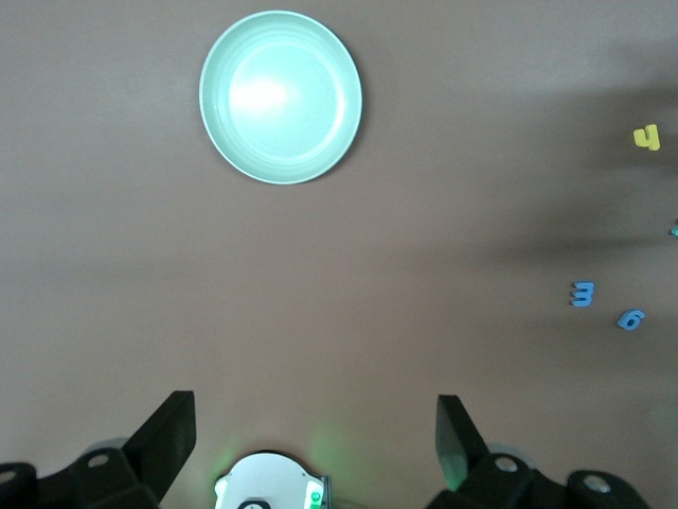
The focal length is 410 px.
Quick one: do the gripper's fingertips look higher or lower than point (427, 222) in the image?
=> lower
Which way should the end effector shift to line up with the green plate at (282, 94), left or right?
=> left
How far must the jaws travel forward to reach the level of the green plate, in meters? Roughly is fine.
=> around 0.38 metres
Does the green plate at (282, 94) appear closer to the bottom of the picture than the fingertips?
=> no
